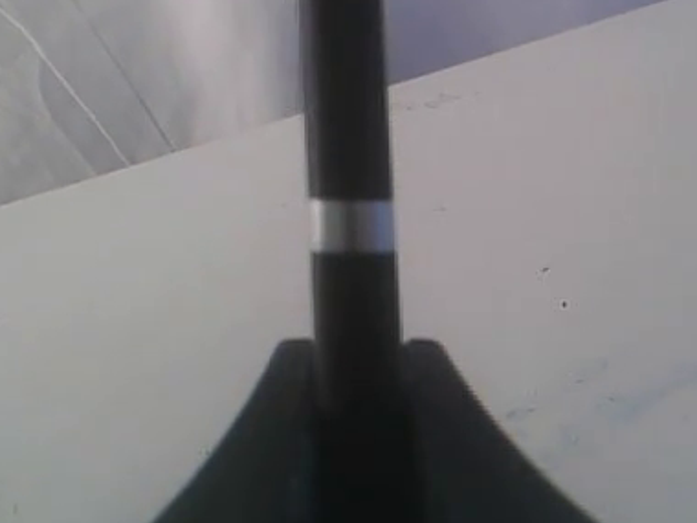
Say which is nearer to the lens: the point at <426, 333> or the point at <149, 334>.
=> Comparing the point at <426, 333> and the point at <149, 334>, the smaller distance from the camera belongs to the point at <426, 333>.
Say which is nearer to the lens: the point at <4, 417> or the point at <576, 463>.
=> Comparing the point at <4, 417> and the point at <576, 463>, the smaller distance from the camera belongs to the point at <576, 463>.
Say which is nearer to the lens: the point at <340, 296> or the point at <167, 294>.
=> Comparing the point at <340, 296> and the point at <167, 294>, the smaller distance from the camera belongs to the point at <340, 296>.
The point at <426, 333> to the point at <576, 463>, how far?
=> As the crow flies, the point at <426, 333> to the point at <576, 463> is 3.7 inches.
How far are the point at <4, 417> and the point at <149, 334> from each other?
=> The distance separating the point at <4, 417> and the point at <149, 334> is roughly 3.3 inches.
Distance of the point at <162, 309> from the lens?
=> Relative to the camera, the point at <162, 309> sits at a depth of 19.1 inches.
